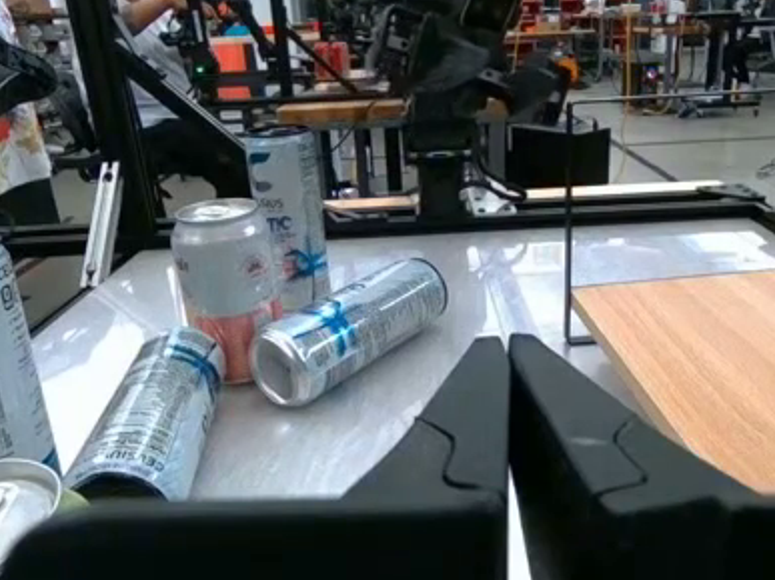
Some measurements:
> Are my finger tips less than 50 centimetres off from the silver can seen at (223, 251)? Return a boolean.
true
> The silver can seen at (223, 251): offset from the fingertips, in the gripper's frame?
15.3 centimetres to the left, 8.1 centimetres down and 30.4 centimetres forward
